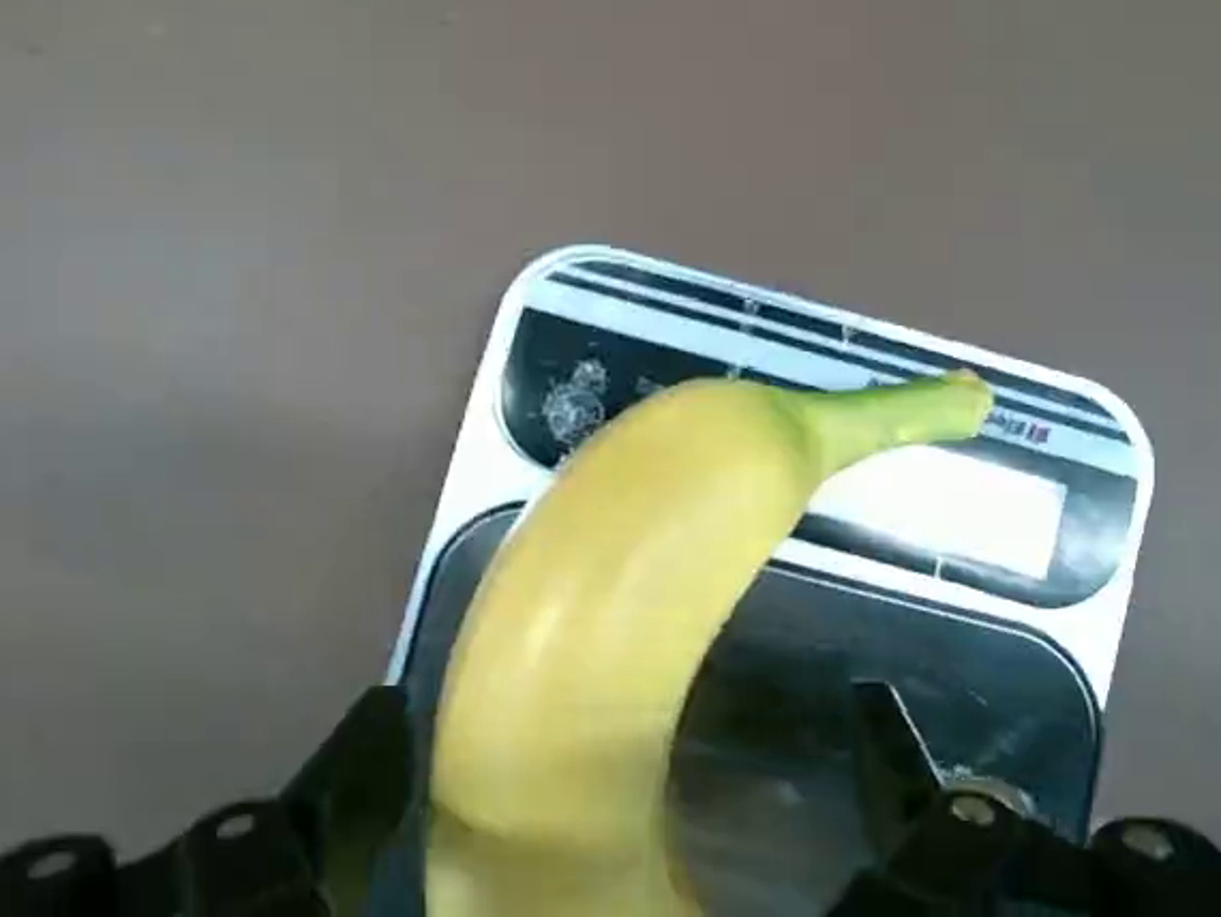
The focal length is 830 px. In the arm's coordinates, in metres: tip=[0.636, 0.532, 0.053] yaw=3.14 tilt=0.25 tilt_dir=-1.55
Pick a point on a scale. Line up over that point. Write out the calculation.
Scale: at (958, 573)
Where the gripper would land: (636, 696)
Offset right in the picture ≈ 0.069 m
Offset up in the picture ≈ 0.021 m
Picture right, in the arm's axes = (cos(yaw), sin(yaw)) = (cos(3.14), sin(3.14)) = (-1.000, 0.002)
Picture up, in the arm's axes = (-sin(yaw), cos(yaw)) = (-0.002, -1.000)
Move = offset right × picture right + offset up × picture up = 0.069 × (-1.000, 0.002) + 0.021 × (-0.002, -1.000) = (-0.069, -0.021) m
New position = tip + move = (0.636, 0.532) + (-0.069, -0.021) = (0.567, 0.511) m
Length of the move = √((-0.069)² + (-0.021)²) = 0.072 m
Already lined up (within 0.02 m)? 0.072 ≥ 0.02, so no
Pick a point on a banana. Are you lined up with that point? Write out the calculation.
Banana: at (615, 583)
Where the gripper would land: (636, 696)
Offset right in the picture ≈ 0.000 m
Offset up in the picture ≈ 0.024 m
Picture right, in the arm's axes = (cos(yaw), sin(yaw)) = (cos(3.14), sin(3.14)) = (-1.000, 0.002)
Picture up, in the arm's axes = (-sin(yaw), cos(yaw)) = (-0.002, -1.000)
Move = offset right × picture right + offset up × picture up = 0.000 × (-1.000, 0.002) + 0.024 × (-0.002, -1.000) = (0.000, -0.024) m
New position = tip + move = (0.636, 0.532) + (0.000, -0.024) = (0.636, 0.508) m
Length of the move = √(0.000² + (-0.024)²) = 0.024 m
Lined up (within 0.02 m)? 0.024 ≥ 0.02, so no
